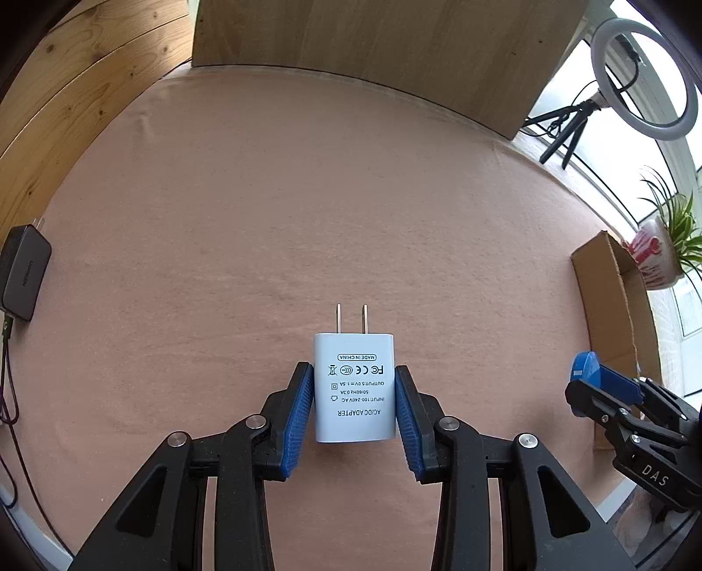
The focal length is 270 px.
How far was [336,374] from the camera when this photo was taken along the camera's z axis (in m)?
0.102

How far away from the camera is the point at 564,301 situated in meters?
0.228

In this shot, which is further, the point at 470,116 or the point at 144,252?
the point at 470,116

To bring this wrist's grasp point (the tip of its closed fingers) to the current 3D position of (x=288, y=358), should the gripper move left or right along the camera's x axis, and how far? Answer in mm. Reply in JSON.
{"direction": "left", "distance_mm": 34}

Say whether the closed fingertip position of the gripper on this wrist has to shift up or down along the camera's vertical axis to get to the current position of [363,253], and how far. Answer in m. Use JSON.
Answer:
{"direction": "up", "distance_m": 0.065}

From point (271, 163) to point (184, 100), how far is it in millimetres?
175

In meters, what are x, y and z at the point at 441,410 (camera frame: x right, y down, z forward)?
(0.032, 0.040, 0.087)

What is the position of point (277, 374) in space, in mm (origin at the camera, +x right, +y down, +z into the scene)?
(-40, 40, 138)

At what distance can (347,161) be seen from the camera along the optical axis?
211 millimetres

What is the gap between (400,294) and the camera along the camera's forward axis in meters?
0.175

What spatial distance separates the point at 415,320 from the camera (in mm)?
170

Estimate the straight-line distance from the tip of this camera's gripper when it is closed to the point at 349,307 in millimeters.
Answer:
43

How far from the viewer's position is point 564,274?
0.806ft

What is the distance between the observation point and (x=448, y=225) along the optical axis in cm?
21.2

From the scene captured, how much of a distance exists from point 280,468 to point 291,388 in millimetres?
34

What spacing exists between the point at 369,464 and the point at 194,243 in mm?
170

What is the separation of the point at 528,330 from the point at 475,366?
7.4cm

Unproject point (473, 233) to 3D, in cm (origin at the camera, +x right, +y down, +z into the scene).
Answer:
(10.9, -5.8, 21.9)

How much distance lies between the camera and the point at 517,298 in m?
0.205

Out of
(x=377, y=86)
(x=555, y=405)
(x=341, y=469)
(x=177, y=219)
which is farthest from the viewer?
(x=377, y=86)

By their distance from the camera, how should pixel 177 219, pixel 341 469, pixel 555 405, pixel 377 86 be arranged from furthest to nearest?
pixel 377 86, pixel 555 405, pixel 177 219, pixel 341 469

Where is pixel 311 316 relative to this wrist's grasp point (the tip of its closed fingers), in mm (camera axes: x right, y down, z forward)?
(-23, -24, 24)

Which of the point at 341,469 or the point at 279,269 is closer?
the point at 341,469

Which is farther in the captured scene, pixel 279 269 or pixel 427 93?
pixel 427 93

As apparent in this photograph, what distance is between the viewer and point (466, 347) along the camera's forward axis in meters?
0.173

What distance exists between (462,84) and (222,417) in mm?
490

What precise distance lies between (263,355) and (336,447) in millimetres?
64
